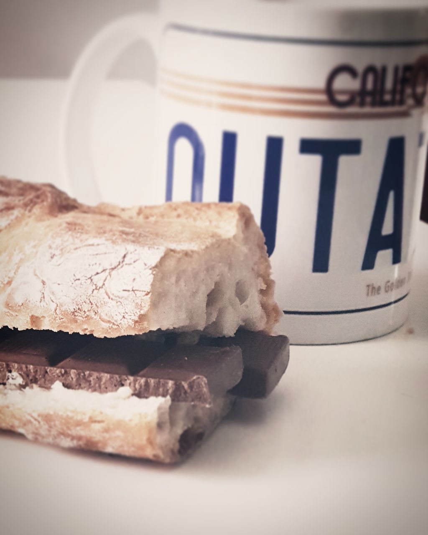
1. For this image, determine the depth of the mug handle. A rough figure will do.
Around 0.36 metres
2. What's the camera's distance to the dark chocolate piece at (194, 372)? A rough figure will do.
Around 0.27 metres
